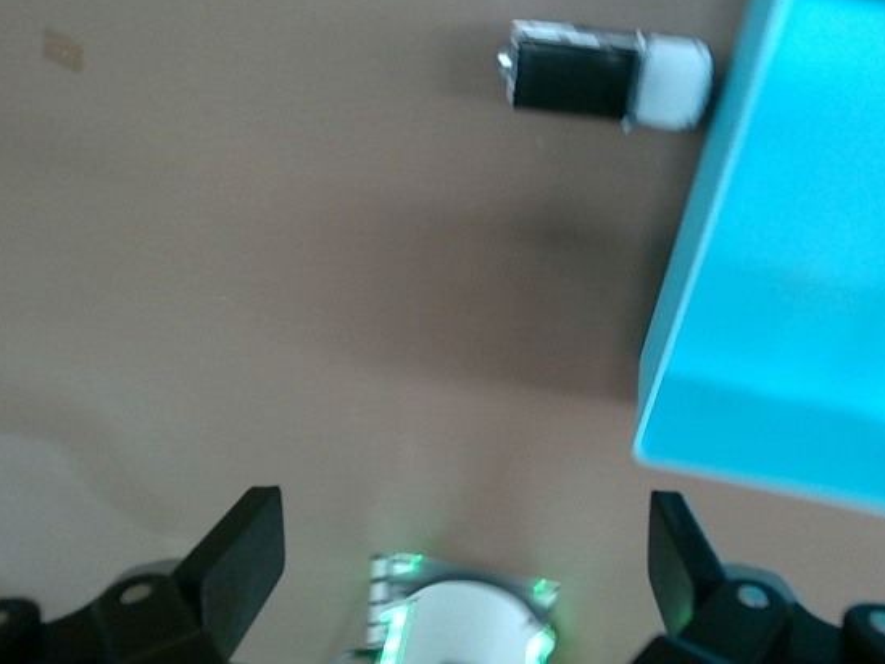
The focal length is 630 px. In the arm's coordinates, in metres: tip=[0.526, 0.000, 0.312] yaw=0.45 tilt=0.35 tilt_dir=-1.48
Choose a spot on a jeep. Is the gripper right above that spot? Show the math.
Jeep: pixel (606, 74)
Going straight down, the gripper lands at: (548, 176)
Error right in the image ~ 0.037 m
Error up in the image ~ 0.076 m
Image right, in the arm's axes = (cos(yaw), sin(yaw)) = (cos(0.45), sin(0.45)) = (0.900, 0.435)
Image up, in the arm's axes = (-sin(yaw), cos(yaw)) = (-0.435, 0.900)
Move = error right * image right + error up * image up = 0.037 * (0.900, 0.435) + 0.076 * (-0.435, 0.900) = (0.000, 0.084) m
Goal = tip + move = (0.526, 0.000) + (0.000, 0.084) = (0.526, 0.084) m
Length of the move = sqrt(0.000**2 + 0.084**2) = 0.084 m
Lined up (within 0.02 m)? 0.084 >= 0.02, so no
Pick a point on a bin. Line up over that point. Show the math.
Bin: pixel (847, 261)
Going straight down, the gripper lands at: (548, 176)
Error right in the image ~ 0.217 m
Error up in the image ~ -0.057 m
Image right, in the arm's axes = (cos(yaw), sin(yaw)) = (cos(0.45), sin(0.45)) = (0.900, 0.435)
Image up, in the arm's axes = (-sin(yaw), cos(yaw)) = (-0.435, 0.900)
Move = error right * image right + error up * image up = 0.217 * (0.900, 0.435) + (-0.057) * (-0.435, 0.900) = (0.220, 0.043) m
Goal = tip + move = (0.526, 0.000) + (0.220, 0.043) = (0.746, 0.043) m
Length of the move = sqrt(0.220**2 + 0.043**2) = 0.224 m
Already lined up (within 0.02 m)? 0.224 >= 0.02, so no
